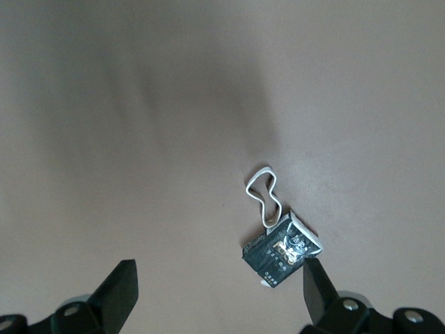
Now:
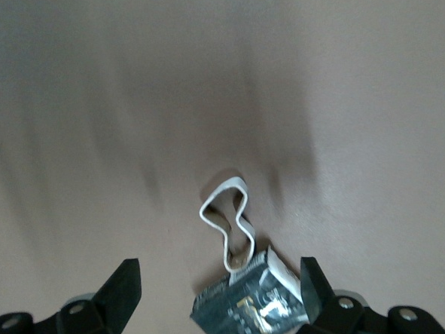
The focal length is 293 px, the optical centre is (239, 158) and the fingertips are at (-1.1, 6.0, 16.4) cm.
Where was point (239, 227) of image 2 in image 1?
[271, 198]
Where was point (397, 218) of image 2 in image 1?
[372, 188]
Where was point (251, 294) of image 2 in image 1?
[282, 239]
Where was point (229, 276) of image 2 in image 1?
[266, 230]
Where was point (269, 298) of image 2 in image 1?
[293, 241]
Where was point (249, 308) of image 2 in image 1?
[281, 248]
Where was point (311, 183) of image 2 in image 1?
[315, 168]
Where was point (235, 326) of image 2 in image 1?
[272, 260]
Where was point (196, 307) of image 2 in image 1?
[246, 252]
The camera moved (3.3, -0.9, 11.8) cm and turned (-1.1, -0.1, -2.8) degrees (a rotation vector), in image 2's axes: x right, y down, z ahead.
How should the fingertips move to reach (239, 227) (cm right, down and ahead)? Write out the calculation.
Match in image 1: (271, 198)
Lens distortion: small
Without the rotation = (271, 198) rotated by (1.1, 0.1, 2.8) degrees = (270, 194)
Shift in y = 194 - 227 = -33 px
Pixels from centre = 194 - 158 = 36 px
Depth = (focal length * move down - pixels from centre * move ahead) / shift = (293 * (-0.9) - 36 * 11.8) / (-33) = (-263.7 - 424.8) / (-33) = -688.5 / (-33) = 20.9 cm
Right of the camera = (x - centre x) * depth / focal length = (239 - 239) * 20.9 / 293 = 0.0 cm
Down from the camera = (y - centre y) * depth / focal length = (227 - 158) * 20.9 / 293 = 4.9 cm
Offset = (right, down, depth) - fingertips = (0.0, 4.9, 20.9) - (-1.1, 6.0, 16.4) = (1.1, -1.1, 4.5) cm
Between the fingers? no
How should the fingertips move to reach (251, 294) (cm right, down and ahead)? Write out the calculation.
Match in image 1: (282, 239)
Lens distortion: small
Without the rotation = (282, 239) rotated by (1.1, 0.1, 2.8) degrees = (278, 235)
Shift in y = 235 - 294 = -59 px
Pixels from centre = 235 - 158 = 77 px
Depth = (focal length * move down - pixels from centre * move ahead) / shift = (293 * (-0.9) - 77 * 11.8) / (-59) = (-263.7 - 908.6) / (-59) = -1172.3 / (-59) = 19.9 cm
Right of the camera = (x - centre x) * depth / focal length = (251 - 239) * 19.9 / 293 = 0.8 cm
Down from the camera = (y - centre y) * depth / focal length = (294 - 158) * 19.9 / 293 = 9.2 cm
Offset = (right, down, depth) - fingertips = (0.8, 9.2, 19.9) - (-1.1, 6.0, 16.4) = (1.9, 3.2, 3.5) cm
Between the fingers? no
